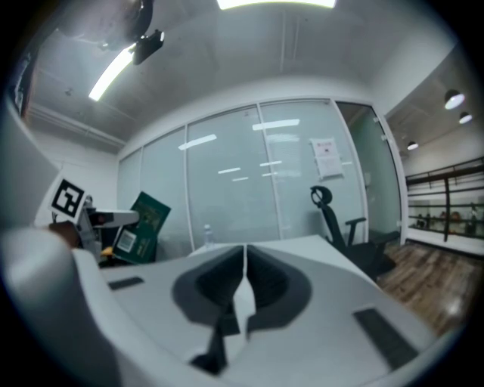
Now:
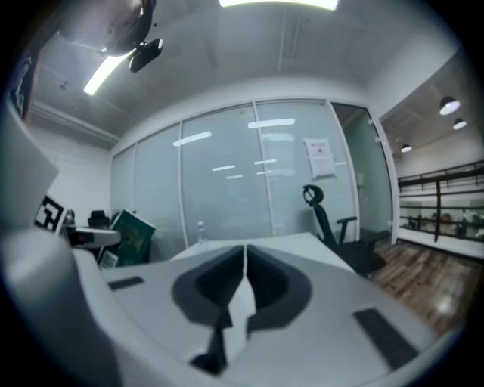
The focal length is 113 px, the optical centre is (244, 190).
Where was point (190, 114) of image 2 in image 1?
[194, 118]
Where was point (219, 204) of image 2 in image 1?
[225, 207]
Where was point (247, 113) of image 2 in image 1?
[252, 115]
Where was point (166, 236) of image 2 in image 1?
[172, 239]
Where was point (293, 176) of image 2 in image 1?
[299, 177]
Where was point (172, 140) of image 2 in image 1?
[178, 143]
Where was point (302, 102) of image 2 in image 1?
[306, 102]
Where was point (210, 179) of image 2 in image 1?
[216, 182]
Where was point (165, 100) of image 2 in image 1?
[169, 105]
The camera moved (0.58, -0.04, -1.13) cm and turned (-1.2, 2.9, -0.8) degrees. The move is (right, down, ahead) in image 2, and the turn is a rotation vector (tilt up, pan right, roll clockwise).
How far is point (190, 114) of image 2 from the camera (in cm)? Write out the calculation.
Same point in image 1: (194, 118)
Lens distortion: too large to triangulate
Estimated depth: about 145.9 cm
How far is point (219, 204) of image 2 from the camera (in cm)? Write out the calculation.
Same point in image 1: (225, 207)
Lens distortion: small
With the camera's turn undone = (225, 207) rotated by (1.2, -2.9, 0.8) degrees = (219, 204)
Shift in x = 219 - 219 = 0 px, too small to triangulate
Estimated depth: about 127.2 cm
